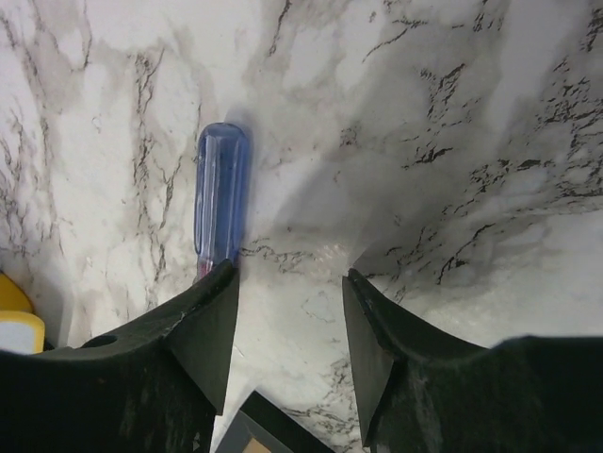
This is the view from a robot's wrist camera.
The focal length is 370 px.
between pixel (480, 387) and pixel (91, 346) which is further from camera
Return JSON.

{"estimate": "pixel (91, 346)"}

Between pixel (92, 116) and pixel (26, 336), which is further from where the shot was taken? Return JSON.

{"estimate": "pixel (26, 336)"}

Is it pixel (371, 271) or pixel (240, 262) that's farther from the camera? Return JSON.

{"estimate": "pixel (240, 262)"}

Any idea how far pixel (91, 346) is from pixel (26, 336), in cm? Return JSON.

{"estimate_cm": 26.1}

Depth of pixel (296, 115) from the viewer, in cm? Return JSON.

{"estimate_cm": 13.9}

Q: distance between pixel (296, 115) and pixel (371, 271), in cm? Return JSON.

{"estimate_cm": 6.8}

